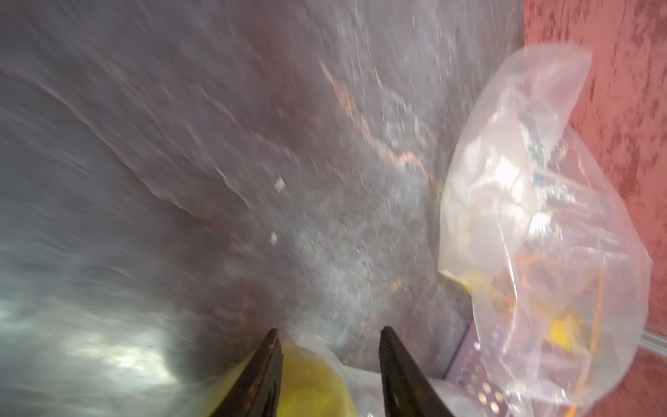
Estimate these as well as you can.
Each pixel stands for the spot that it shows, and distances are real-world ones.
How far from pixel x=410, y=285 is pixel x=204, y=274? roughly 19.9 centimeters
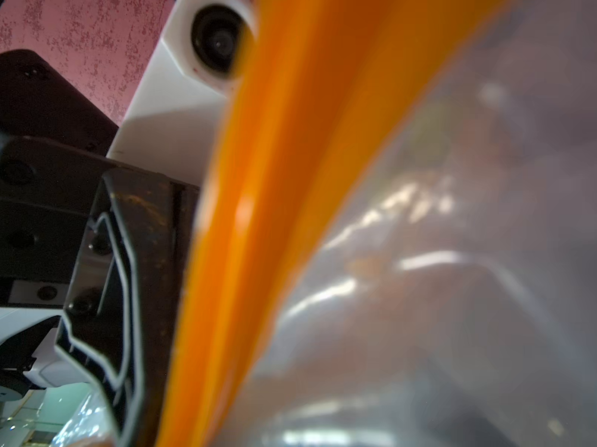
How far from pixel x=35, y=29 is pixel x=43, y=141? roughly 58.2 centimeters
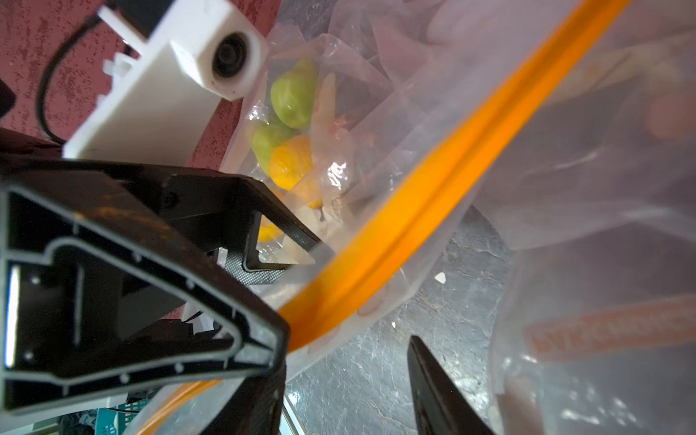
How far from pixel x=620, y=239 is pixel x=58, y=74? roughly 71.2 centimeters
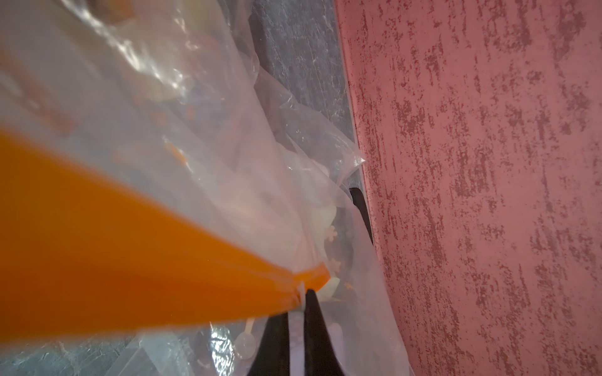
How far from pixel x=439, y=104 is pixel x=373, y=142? roughly 14.4 centimeters
